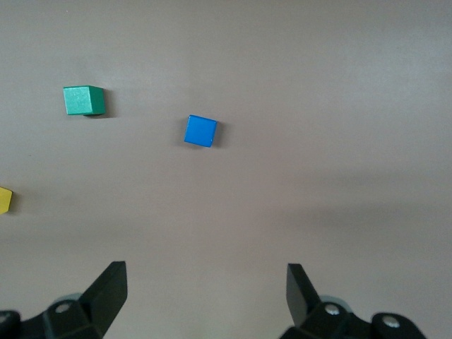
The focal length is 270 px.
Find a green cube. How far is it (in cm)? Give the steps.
Position in the image: (83, 100)
Opposite edges: (84, 85), (84, 114)
Apparent span = 114 - 85 = 29 px
Actual span ~ 5.1 cm
Depth = focal length * actual span / apparent span = 270 * 5.1 / 29 = 47.5 cm
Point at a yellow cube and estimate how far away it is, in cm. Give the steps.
Position in the image: (5, 193)
Opposite edges: (6, 189), (6, 212)
Apparent span = 212 - 189 = 23 px
Actual span ~ 4.7 cm
Depth = focal length * actual span / apparent span = 270 * 4.7 / 23 = 55.2 cm
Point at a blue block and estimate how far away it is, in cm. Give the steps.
Position in the image: (200, 133)
Opposite edges: (186, 127), (214, 134)
Apparent span = sqrt((214 - 186)**2 + (134 - 127)**2) = 29 px
Actual span ~ 4.8 cm
Depth = focal length * actual span / apparent span = 270 * 4.8 / 29 = 44.7 cm
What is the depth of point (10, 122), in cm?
54.4
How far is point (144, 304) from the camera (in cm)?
61.0
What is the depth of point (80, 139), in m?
0.546
